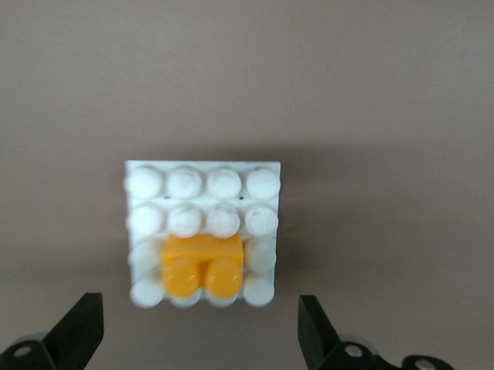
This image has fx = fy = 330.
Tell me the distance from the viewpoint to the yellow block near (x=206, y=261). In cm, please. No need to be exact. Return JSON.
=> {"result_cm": 25}
